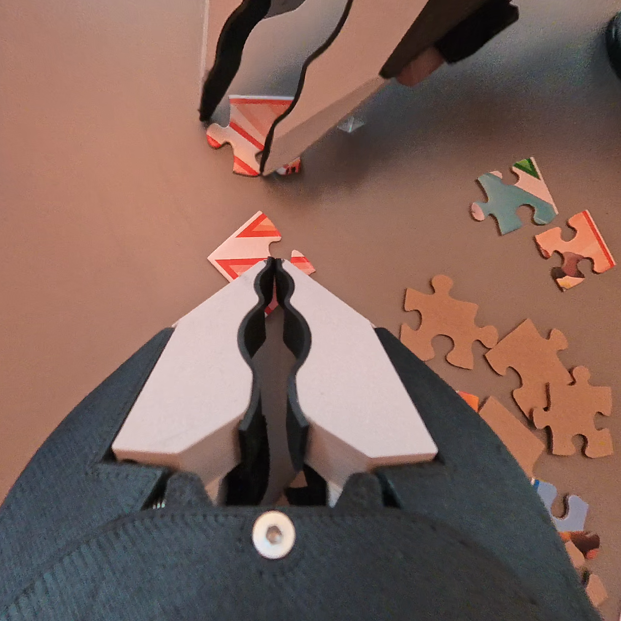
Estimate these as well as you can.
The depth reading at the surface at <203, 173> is 15.0 centimetres.
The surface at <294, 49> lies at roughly 16.8 centimetres from the camera.
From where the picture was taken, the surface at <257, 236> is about 15.4 centimetres away.
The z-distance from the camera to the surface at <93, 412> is 6.8 centimetres.
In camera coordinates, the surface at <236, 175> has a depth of 15.4 centimetres.
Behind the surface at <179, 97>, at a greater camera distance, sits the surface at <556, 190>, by 5.1 centimetres.
